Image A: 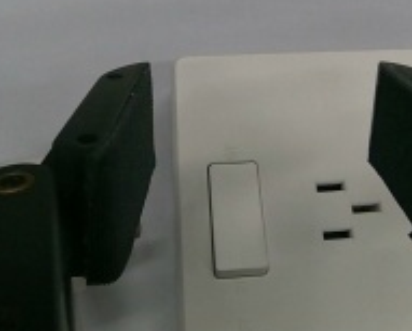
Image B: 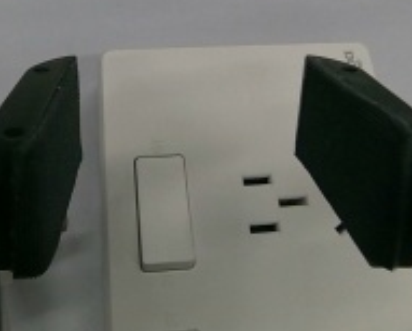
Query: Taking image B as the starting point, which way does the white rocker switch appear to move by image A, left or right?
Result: right
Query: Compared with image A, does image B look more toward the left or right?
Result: right
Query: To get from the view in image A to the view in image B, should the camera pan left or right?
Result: right
